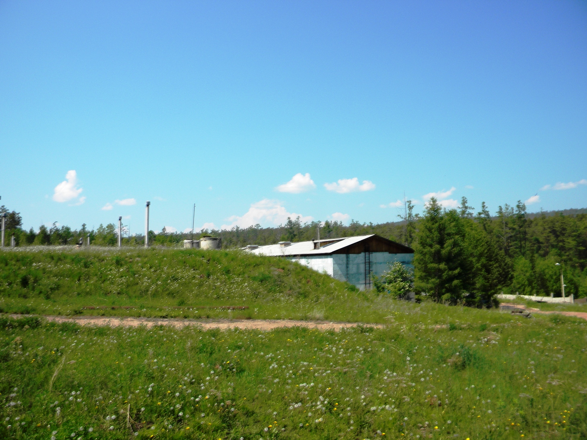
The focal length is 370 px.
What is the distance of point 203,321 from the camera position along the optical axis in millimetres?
12258

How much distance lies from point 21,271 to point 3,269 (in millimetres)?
1000

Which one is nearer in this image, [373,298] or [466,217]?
[373,298]

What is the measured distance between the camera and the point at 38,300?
51.3ft

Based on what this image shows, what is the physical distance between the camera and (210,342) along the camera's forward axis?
8.23m

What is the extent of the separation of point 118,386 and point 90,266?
1593 cm

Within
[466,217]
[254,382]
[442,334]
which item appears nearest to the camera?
[254,382]

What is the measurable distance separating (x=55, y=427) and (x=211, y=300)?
12.9 meters

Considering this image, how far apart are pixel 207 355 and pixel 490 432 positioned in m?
4.90

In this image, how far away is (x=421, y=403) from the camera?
5.59m

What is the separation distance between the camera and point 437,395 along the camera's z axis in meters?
5.80

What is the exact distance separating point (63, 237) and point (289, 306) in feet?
196

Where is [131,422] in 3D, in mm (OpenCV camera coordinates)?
(-2001, 2506, 4586)

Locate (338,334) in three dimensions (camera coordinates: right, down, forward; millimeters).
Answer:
(1215, 3069, 9906)

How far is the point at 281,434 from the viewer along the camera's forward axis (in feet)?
15.5

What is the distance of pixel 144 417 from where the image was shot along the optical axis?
4734 millimetres

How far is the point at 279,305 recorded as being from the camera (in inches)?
647

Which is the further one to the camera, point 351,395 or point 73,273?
point 73,273

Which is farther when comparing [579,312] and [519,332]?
[579,312]

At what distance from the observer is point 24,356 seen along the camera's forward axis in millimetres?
6410

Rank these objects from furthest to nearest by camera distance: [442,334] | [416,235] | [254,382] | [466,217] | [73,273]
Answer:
1. [466,217]
2. [416,235]
3. [73,273]
4. [442,334]
5. [254,382]

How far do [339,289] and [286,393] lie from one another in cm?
1496

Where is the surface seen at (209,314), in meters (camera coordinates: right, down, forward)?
(-3.03, 3.40, 13.37)
